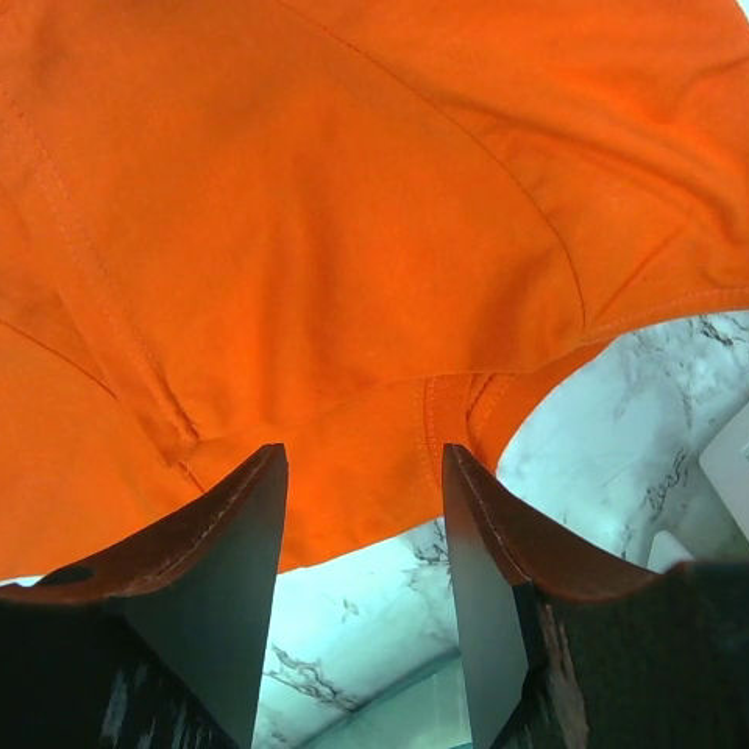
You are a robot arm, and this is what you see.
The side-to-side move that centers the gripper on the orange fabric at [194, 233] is six centimetres left.
